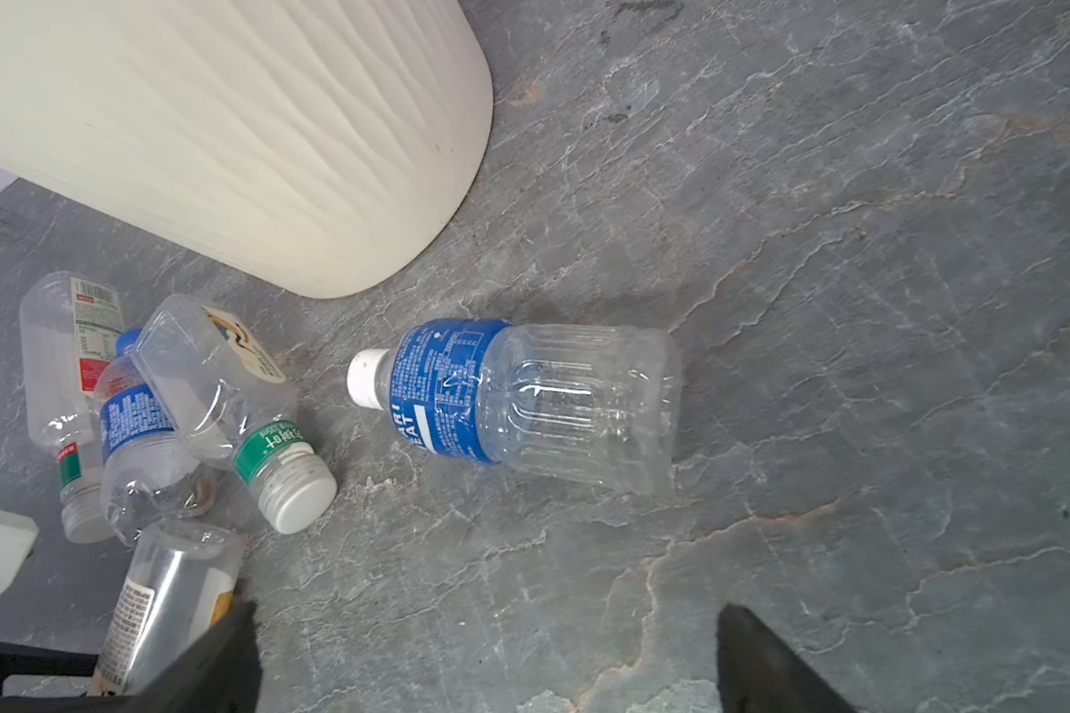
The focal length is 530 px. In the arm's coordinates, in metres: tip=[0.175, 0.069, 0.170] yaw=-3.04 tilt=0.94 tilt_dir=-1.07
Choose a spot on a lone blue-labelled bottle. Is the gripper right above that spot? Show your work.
Lone blue-labelled bottle: pixel (508, 404)
Going straight down, the gripper lands at: (656, 588)
Error right in the picture ≈ -0.039 m
Error up in the picture ≈ 0.067 m
Picture right, in the arm's axes = (cos(yaw), sin(yaw)) = (cos(-3.04), sin(-3.04)) = (-0.995, -0.101)
Picture up, in the arm's axes = (-sin(yaw), cos(yaw)) = (0.101, -0.995)
Move = error right × picture right + error up × picture up = -0.039 × (-0.995, -0.101) + 0.067 × (0.101, -0.995) = (0.046, -0.063) m
Target = tip + move = (0.175, 0.069) + (0.046, -0.063) = (0.221, 0.006) m
Distance to move = √(0.046² + (-0.063)²) = 0.078 m
Lined up (within 0.02 m)? 0.078 ≥ 0.02, so no
